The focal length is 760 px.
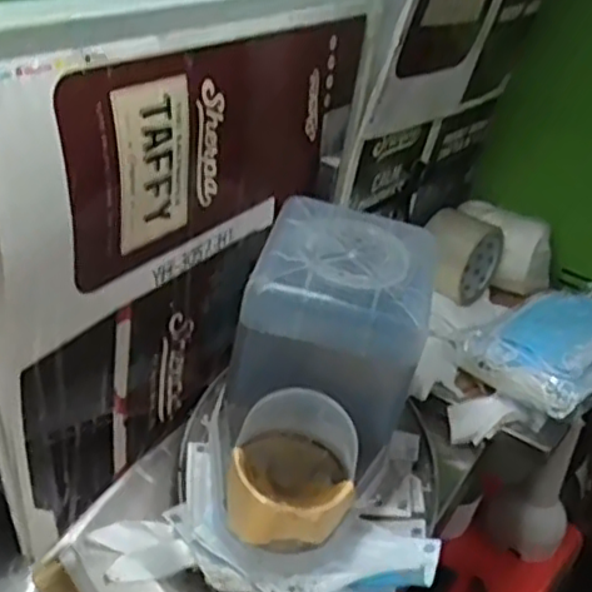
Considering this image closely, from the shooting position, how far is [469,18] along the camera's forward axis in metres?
0.71

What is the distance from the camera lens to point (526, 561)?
2.984 ft

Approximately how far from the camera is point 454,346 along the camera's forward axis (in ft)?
2.60

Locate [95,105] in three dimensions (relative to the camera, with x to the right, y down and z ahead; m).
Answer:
(-0.119, -0.113, 0.452)

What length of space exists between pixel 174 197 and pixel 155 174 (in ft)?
0.11

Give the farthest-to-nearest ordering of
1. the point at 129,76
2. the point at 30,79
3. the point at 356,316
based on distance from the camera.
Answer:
the point at 356,316 → the point at 129,76 → the point at 30,79

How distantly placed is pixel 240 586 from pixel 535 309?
42.2 centimetres

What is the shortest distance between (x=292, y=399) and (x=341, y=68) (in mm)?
320

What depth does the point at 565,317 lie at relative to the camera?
753 mm

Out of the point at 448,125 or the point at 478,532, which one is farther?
the point at 478,532

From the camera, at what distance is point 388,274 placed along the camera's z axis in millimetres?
566

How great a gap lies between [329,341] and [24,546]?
25.6cm

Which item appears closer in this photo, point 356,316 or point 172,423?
point 356,316

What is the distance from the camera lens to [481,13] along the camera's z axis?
729 mm

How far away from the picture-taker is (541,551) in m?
0.90

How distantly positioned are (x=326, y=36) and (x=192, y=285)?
0.25 meters

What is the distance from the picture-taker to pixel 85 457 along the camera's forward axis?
0.56 meters

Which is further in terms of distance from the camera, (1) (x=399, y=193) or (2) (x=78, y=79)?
(1) (x=399, y=193)

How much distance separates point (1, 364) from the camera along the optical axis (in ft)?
1.49

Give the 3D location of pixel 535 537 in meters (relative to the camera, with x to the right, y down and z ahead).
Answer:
(0.278, 0.281, 0.886)

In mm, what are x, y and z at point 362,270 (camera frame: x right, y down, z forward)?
(49, -18, 565)

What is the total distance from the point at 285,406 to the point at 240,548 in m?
0.10

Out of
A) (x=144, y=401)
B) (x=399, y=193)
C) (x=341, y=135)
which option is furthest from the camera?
(x=399, y=193)
